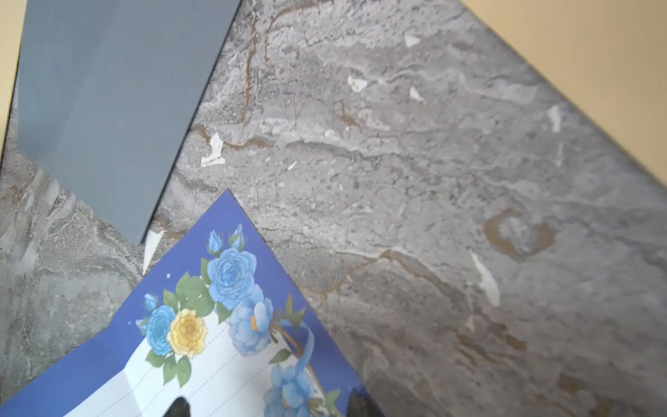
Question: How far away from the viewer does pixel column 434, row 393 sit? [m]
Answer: About 0.094 m from the camera.

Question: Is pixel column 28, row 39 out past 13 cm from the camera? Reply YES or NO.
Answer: YES

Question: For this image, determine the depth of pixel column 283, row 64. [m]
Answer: Depth: 0.129 m.

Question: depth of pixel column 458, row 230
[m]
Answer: It's 0.100 m away.

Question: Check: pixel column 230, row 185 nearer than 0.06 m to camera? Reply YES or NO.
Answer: NO

